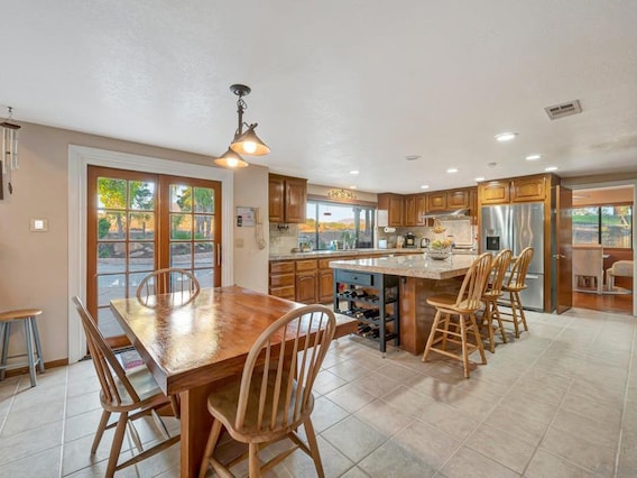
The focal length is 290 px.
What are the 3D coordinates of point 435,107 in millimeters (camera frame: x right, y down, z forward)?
(912, -1028, 2279)

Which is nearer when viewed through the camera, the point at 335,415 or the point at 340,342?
the point at 335,415

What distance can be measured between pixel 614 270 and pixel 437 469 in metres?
7.48

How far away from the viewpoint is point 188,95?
207 cm

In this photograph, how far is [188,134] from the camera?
9.33ft

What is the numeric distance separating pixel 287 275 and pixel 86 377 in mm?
2610

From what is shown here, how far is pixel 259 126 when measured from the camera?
105 inches

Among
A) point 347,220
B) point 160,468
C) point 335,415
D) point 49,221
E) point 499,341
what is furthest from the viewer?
point 347,220

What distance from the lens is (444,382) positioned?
2.41 meters

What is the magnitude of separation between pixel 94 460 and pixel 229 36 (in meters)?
2.36

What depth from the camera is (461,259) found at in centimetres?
373

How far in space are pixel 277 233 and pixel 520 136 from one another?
3.61 m

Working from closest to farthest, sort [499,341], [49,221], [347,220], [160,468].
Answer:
[160,468] < [49,221] < [499,341] < [347,220]

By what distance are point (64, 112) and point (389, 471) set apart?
3.40 m

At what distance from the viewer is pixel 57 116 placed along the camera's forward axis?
7.89 ft

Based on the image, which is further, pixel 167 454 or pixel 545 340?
pixel 545 340

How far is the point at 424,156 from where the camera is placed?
369 cm

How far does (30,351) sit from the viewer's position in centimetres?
233

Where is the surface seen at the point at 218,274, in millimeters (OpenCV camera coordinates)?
(-1296, 455, 3726)

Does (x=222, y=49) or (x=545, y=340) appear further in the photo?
(x=545, y=340)

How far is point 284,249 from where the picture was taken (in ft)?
17.1

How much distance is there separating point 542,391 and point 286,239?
3.93m

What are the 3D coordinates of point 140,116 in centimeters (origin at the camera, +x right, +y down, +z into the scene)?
(-149, -103, 242)
